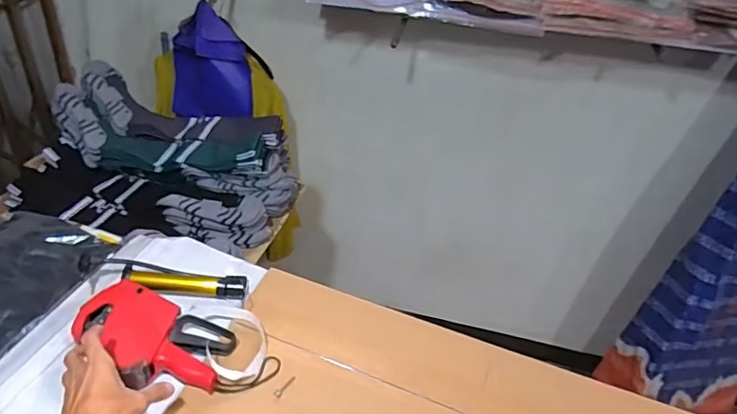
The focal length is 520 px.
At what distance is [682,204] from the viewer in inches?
66.28

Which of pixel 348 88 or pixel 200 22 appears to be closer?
pixel 200 22

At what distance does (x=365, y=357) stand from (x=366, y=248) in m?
1.24

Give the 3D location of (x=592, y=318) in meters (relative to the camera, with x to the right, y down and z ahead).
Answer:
(0.746, 0.381, 1.875)

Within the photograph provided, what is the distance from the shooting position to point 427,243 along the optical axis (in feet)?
6.39

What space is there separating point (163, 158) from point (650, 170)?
1389 mm

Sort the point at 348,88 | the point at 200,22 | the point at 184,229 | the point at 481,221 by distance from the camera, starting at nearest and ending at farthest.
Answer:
the point at 184,229
the point at 200,22
the point at 348,88
the point at 481,221

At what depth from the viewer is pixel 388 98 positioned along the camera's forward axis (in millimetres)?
1717

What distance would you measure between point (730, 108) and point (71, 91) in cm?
168.2

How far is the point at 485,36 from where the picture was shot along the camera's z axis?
1573 millimetres

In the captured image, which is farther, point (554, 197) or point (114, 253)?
point (554, 197)

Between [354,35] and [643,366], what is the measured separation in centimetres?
125.9

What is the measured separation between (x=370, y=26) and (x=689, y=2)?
0.76m

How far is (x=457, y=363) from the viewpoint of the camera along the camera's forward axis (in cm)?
72.2

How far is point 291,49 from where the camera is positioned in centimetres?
169.0

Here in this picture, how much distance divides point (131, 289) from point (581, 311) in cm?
158.3

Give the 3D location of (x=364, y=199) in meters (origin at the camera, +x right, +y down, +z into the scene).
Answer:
(-0.024, -0.026, 1.893)

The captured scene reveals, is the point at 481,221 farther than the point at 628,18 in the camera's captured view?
Yes

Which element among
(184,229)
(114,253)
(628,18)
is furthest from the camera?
(628,18)

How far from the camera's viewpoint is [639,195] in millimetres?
1696

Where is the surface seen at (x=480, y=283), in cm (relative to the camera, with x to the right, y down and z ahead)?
(39.5, 28.1, 195.3)

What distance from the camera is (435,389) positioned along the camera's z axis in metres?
0.70

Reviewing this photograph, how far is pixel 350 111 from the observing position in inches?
68.93
